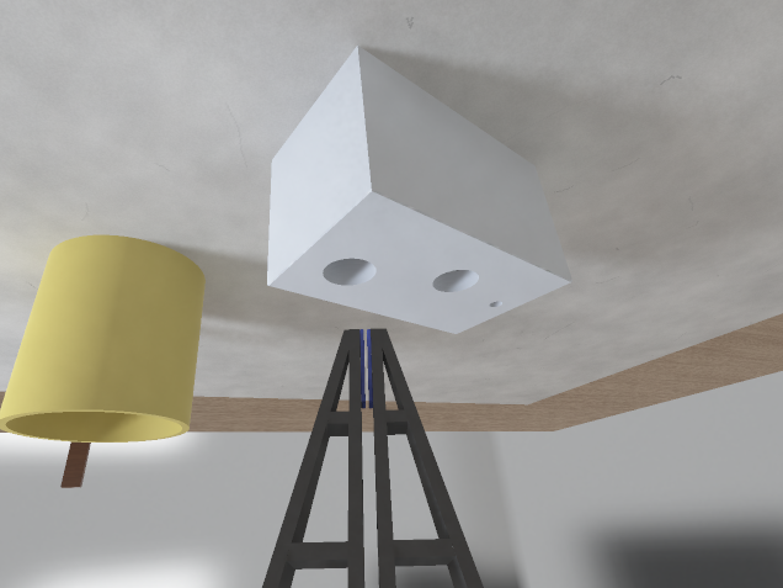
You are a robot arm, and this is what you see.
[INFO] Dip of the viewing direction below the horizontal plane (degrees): 27
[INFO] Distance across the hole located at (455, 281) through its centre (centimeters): 1.9
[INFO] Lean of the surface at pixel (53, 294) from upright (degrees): 0
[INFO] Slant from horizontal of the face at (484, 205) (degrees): 90
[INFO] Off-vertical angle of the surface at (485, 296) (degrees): 88
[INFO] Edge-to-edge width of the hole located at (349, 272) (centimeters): 2.0
